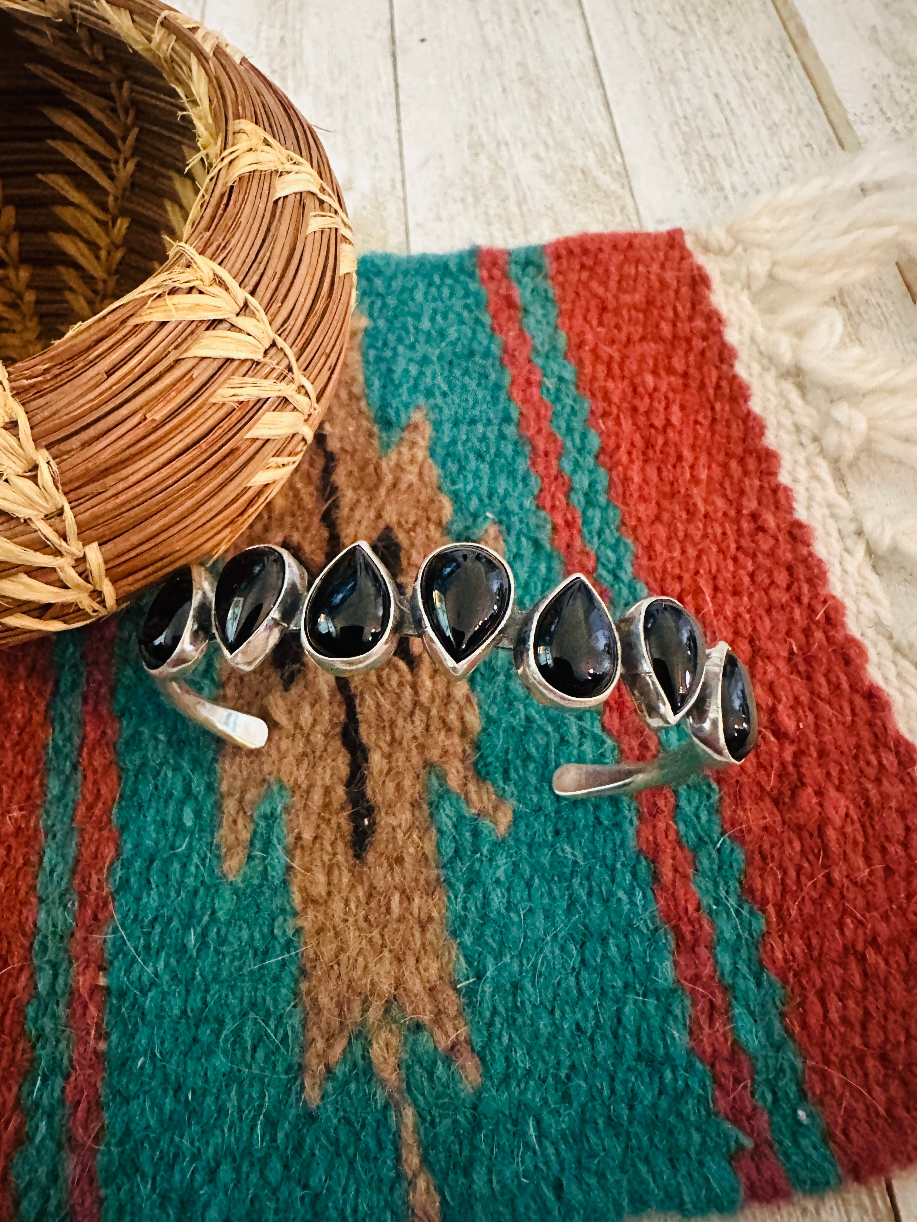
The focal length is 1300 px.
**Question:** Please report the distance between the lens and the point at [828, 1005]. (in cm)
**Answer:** I'd say 15.1 cm.

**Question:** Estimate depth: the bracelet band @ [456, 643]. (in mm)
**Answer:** 136 mm.

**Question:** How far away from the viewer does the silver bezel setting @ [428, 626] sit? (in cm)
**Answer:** Depth: 13.6 cm.

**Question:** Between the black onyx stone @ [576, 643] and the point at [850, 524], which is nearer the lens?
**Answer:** Looks like the black onyx stone @ [576, 643].

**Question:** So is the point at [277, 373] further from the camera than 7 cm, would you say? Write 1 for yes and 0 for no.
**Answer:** 1

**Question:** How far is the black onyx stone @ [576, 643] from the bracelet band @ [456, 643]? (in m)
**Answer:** Straight line: 0.012 m.

